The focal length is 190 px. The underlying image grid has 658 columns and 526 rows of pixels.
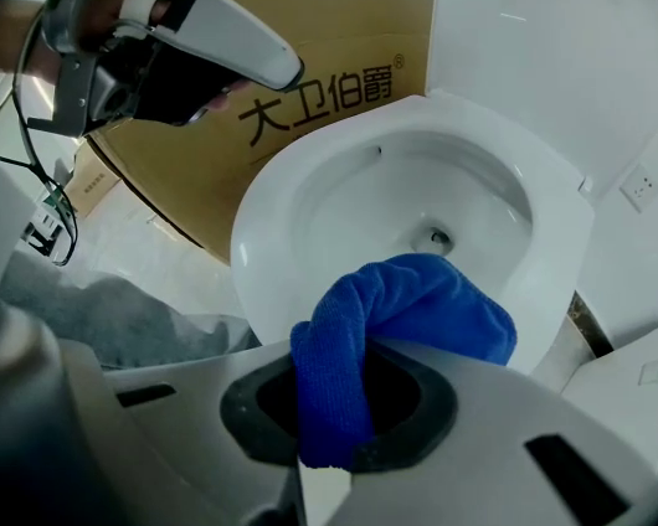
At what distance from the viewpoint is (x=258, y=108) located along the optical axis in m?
0.251

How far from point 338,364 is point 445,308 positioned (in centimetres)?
7.6

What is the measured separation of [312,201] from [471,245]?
30.0 cm

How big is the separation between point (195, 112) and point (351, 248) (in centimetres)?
29.5

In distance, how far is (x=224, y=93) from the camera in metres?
0.084

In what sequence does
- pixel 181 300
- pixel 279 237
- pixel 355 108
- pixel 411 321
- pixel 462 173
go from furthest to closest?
pixel 181 300 → pixel 355 108 → pixel 462 173 → pixel 279 237 → pixel 411 321

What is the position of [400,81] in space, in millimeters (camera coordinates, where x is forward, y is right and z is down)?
(305, 166, -430)

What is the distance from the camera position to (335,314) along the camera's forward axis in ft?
0.294

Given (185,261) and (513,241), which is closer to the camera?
(513,241)

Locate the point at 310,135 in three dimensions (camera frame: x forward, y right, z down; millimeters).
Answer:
(236, -29, -184)

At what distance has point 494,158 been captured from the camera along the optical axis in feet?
0.599

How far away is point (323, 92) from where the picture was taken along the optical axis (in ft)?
0.898

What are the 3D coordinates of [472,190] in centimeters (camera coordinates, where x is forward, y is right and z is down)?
(28.2, 27.3, -13.3)

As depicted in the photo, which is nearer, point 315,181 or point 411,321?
point 411,321

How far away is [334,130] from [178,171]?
28.4cm

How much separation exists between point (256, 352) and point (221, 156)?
1.148ft

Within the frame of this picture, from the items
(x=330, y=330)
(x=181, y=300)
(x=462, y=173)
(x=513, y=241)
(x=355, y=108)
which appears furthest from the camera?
(x=181, y=300)

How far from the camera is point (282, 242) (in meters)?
0.179

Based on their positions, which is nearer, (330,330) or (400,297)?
(330,330)

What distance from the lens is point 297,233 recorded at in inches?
9.52

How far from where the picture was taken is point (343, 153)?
0.753ft

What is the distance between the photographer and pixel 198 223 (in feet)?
1.193

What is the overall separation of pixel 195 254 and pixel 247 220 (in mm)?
665
